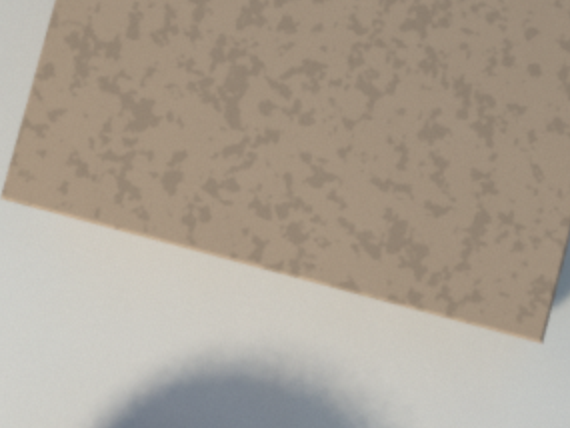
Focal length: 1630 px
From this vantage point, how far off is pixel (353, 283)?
Pixel (353, 283) sits about 36.7 cm away.
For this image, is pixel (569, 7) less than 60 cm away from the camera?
Yes
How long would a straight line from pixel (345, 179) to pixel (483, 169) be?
About 3.1 cm, straight-line.
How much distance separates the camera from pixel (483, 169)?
It's about 36.4 cm away.
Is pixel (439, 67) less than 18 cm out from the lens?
No
